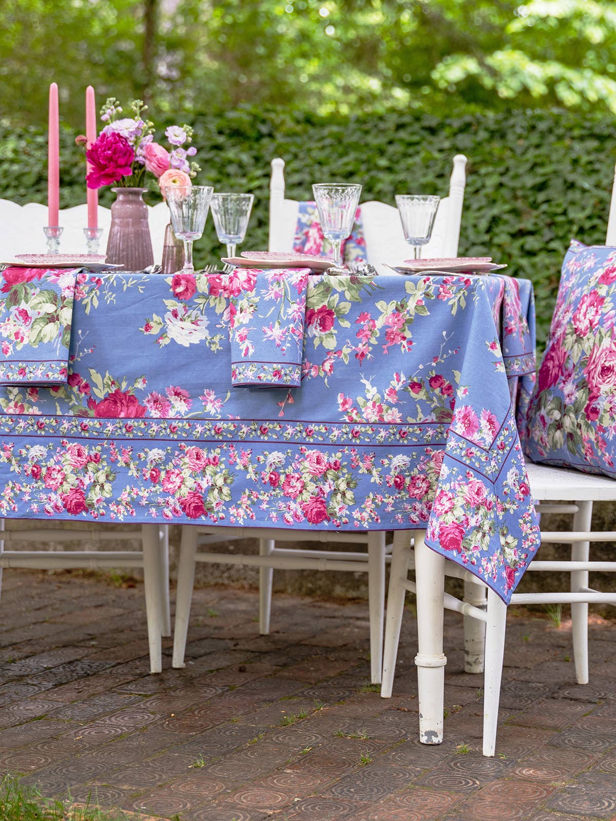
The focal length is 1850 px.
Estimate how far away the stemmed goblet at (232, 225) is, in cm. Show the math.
Edges: (232, 193), (232, 257)
Actual size: about 13.9 cm
Apparent size = 257 - 193 = 64 px
Depth = focal length * actual size / apparent size = 1850 * 13.9 / 64 = 401.8 cm
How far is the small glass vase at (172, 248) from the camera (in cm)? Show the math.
Edges: (170, 223), (164, 274)
Actual size: about 11.5 cm
Apparent size = sqrt((170 - 164)^2 + (274 - 223)^2) = 51 px
Depth = focal length * actual size / apparent size = 1850 * 11.5 / 51 = 417.2 cm
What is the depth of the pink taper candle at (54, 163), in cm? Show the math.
Edges: (54, 82), (53, 227)
Actual size: about 33.1 cm
Apparent size = sqrt((54 - 53)^2 + (227 - 82)^2) = 145 px
Depth = focal length * actual size / apparent size = 1850 * 33.1 / 145 = 422.3 cm
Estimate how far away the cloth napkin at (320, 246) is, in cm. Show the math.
Edges: (293, 241), (365, 241)
Actual size: about 23.1 cm
Apparent size = 365 - 293 = 72 px
Depth = focal length * actual size / apparent size = 1850 * 23.1 / 72 = 593.5 cm
